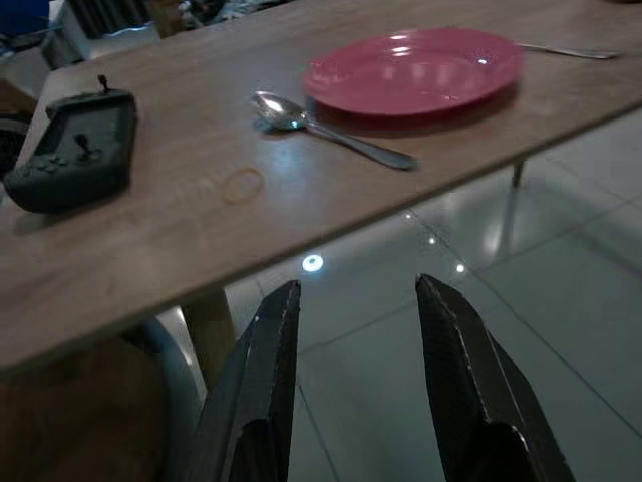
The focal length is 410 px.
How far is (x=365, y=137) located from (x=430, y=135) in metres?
0.05

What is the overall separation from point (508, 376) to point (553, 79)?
356mm

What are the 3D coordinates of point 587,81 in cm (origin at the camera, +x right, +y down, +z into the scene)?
(21.4, -12.9, 33.6)

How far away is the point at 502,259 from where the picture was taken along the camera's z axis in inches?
43.93

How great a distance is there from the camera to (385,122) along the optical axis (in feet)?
1.11

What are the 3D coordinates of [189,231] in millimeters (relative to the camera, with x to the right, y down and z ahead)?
(-90, -5, 270)

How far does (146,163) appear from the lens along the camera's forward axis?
1.157 feet

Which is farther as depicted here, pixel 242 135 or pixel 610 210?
pixel 610 210

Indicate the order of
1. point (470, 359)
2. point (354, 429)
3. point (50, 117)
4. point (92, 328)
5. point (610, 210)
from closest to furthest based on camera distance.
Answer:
point (470, 359) < point (92, 328) < point (50, 117) < point (354, 429) < point (610, 210)

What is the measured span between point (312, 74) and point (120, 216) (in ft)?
0.76

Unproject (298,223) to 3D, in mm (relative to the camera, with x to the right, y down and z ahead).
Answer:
(-17, -10, 259)

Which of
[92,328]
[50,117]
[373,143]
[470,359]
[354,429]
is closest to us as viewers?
[470,359]

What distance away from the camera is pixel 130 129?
390 millimetres

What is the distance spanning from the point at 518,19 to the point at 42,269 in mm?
531

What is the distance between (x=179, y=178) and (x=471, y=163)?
220mm

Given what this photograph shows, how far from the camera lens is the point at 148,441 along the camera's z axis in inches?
15.74

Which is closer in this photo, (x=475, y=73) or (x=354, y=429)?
(x=475, y=73)

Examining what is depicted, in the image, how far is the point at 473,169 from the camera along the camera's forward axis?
0.900 feet

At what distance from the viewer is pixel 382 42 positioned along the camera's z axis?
44.2 centimetres

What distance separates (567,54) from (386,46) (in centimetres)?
17.2

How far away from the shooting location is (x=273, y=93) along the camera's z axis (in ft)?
1.40

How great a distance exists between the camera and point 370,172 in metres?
0.29

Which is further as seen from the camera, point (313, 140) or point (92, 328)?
point (313, 140)
